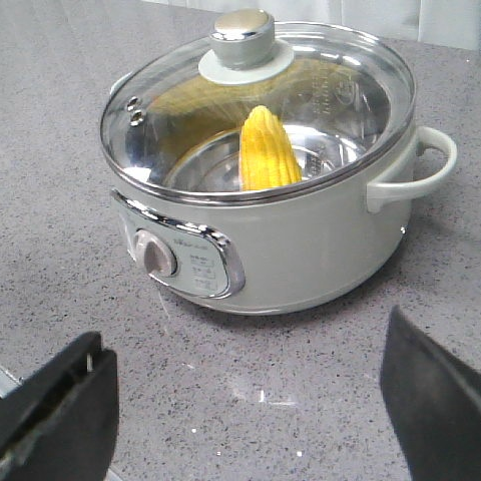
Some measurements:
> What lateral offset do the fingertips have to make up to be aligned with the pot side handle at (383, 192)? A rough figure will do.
88 mm right
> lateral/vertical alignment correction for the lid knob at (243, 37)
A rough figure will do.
0 mm left, 74 mm up
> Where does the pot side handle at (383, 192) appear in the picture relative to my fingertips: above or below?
above
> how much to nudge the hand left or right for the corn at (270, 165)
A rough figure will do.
22 mm right
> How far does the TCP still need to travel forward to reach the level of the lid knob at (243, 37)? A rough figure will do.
255 mm
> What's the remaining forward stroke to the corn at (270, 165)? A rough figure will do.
284 mm
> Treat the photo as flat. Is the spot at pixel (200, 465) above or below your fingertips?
below
